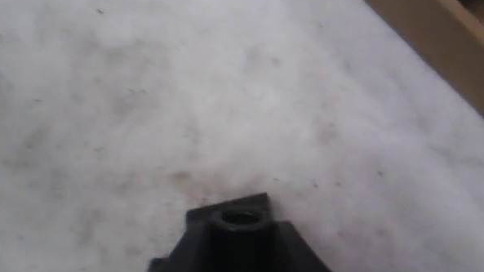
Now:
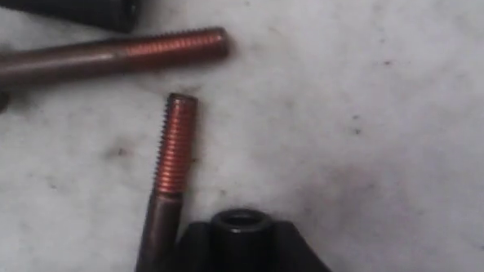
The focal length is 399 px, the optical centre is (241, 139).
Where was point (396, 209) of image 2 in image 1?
out of view
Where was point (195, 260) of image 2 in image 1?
on the gripper
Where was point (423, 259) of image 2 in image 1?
out of view
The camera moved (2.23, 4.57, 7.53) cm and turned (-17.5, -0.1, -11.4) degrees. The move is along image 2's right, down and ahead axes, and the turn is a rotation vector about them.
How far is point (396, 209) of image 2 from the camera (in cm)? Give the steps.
Same point in image 1: out of view, so can't triangulate
Estimated depth ≈ 11.6 cm
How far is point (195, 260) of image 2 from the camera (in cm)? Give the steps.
Same point in image 1: it moves with the camera, so can't triangulate
Estimated depth ≈ 9.2 cm
